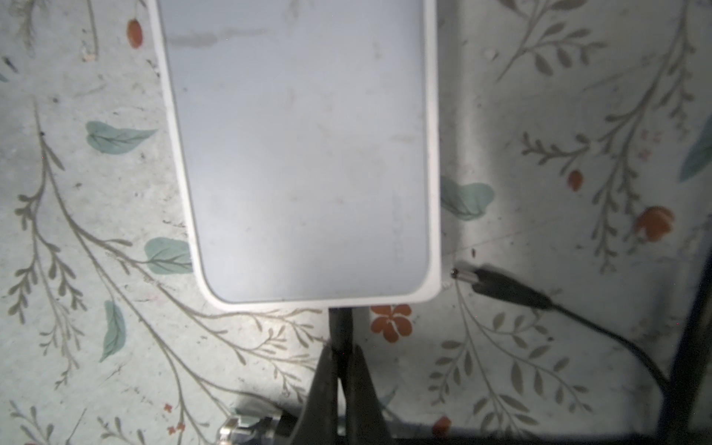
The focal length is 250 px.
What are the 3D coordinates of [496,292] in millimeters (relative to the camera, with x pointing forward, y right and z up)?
(89, 55, -25)

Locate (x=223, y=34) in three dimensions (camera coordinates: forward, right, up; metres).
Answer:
(0.070, -0.034, 0.048)

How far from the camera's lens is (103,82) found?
0.087 metres

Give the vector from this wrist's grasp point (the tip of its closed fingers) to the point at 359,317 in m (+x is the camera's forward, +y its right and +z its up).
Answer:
(0.001, 0.007, 0.014)

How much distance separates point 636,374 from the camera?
9.3cm

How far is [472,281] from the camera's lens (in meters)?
0.090

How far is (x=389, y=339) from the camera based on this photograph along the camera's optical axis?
0.096 metres

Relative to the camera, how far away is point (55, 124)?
3.56 inches

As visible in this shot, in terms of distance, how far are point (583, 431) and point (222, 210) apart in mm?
155

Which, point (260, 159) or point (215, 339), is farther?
point (215, 339)

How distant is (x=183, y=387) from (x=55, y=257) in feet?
0.232

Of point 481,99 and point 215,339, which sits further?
point 215,339

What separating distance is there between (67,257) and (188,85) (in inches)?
3.42

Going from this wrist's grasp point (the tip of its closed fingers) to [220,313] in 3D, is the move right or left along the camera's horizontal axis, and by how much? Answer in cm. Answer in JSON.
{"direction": "left", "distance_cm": 4.8}

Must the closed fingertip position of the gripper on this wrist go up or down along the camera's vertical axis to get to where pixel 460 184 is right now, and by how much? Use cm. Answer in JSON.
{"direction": "up", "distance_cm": 6.1}

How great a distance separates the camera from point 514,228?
0.087m

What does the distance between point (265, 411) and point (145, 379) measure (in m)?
0.052

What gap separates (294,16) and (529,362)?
13.6 cm

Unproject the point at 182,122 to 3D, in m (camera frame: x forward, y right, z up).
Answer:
(0.072, -0.046, 0.026)

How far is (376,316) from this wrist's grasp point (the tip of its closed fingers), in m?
0.020

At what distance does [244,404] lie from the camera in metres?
0.105

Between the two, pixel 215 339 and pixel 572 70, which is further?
pixel 215 339

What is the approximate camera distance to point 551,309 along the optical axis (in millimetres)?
90

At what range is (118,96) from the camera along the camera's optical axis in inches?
3.45

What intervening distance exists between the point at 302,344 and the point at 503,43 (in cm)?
12.0
